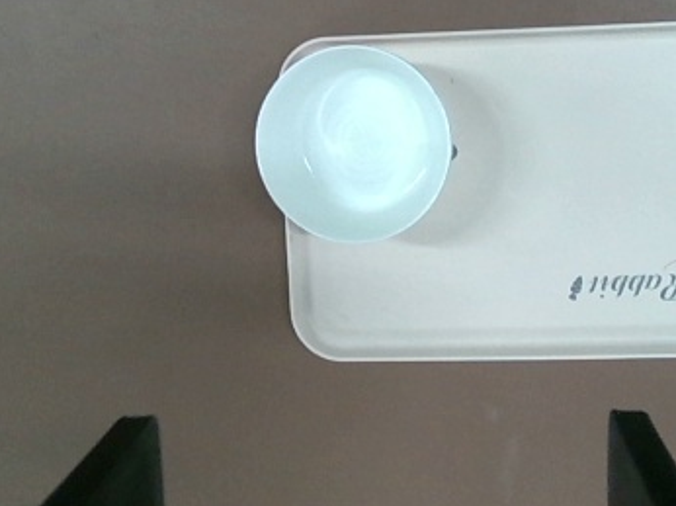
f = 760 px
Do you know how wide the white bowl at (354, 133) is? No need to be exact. About 12cm.
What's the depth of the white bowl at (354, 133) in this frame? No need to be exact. About 49cm from the camera.
